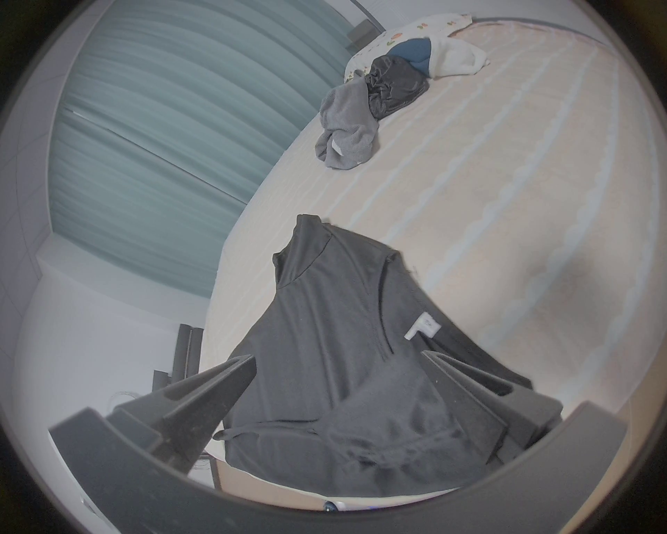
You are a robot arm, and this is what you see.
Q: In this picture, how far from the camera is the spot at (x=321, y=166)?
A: 18.6 in, roughly.
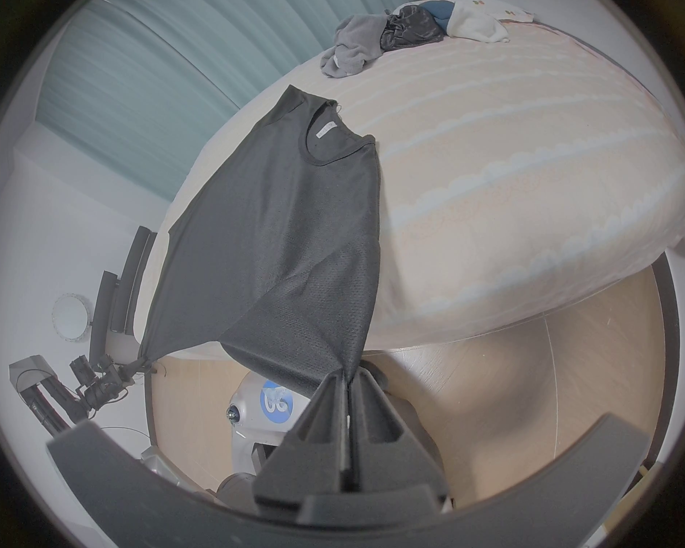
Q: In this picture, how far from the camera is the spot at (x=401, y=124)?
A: 6.7 in, roughly.
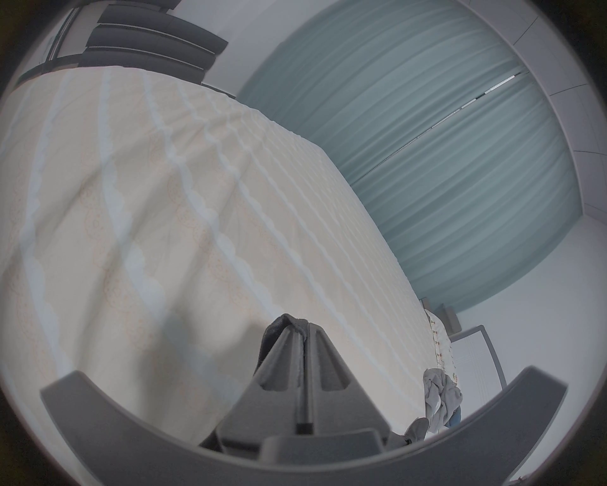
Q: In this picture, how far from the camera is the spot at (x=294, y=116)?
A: 51.4 in, roughly.
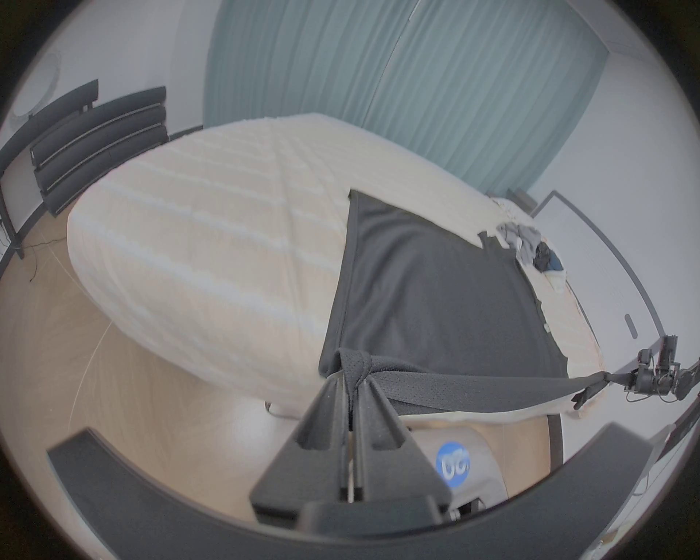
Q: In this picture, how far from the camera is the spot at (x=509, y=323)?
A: 11.5 in, roughly.
